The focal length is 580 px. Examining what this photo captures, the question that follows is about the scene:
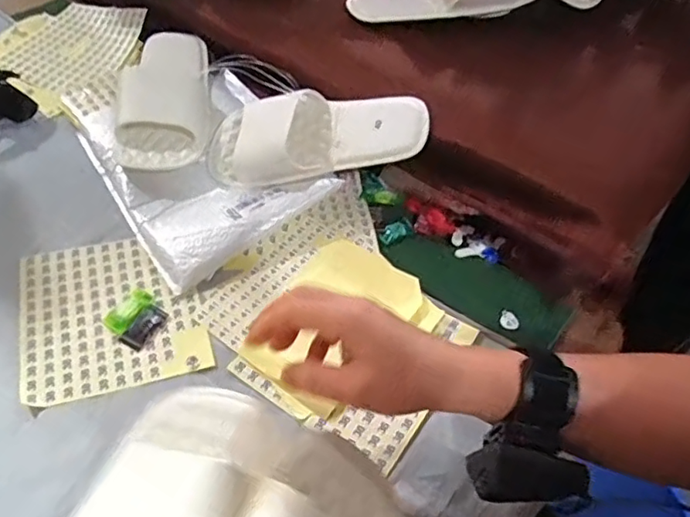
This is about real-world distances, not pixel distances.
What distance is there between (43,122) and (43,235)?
18.9 cm

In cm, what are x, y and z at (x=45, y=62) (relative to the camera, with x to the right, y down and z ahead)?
(-40.2, -26.5, 75.4)

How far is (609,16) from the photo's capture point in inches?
29.35

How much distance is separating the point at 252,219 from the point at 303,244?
2.32 inches

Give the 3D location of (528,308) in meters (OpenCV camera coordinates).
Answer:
(0.174, 0.047, 0.570)

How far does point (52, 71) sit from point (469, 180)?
557 millimetres

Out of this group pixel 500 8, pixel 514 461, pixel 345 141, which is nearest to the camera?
pixel 514 461

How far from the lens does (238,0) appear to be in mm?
697

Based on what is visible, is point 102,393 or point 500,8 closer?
point 102,393

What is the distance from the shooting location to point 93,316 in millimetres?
512

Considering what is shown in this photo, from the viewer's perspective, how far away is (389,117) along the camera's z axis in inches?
23.62

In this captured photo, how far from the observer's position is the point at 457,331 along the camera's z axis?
0.545 m

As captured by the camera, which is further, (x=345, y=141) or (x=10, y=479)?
(x=345, y=141)

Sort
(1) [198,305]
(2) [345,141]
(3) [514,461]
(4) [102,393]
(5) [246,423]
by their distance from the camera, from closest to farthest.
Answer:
(3) [514,461], (5) [246,423], (4) [102,393], (1) [198,305], (2) [345,141]

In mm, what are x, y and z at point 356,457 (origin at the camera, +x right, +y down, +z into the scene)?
(8, 137, 402)

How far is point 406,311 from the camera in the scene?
0.557m

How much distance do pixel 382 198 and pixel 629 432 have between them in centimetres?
34.5

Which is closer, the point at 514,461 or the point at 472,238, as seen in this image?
the point at 514,461

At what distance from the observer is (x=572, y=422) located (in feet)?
1.254

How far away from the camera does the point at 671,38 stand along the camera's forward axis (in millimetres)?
779

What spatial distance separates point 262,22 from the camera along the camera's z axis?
0.684 m

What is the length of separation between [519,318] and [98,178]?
0.461m

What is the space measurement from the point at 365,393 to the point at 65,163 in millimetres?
468
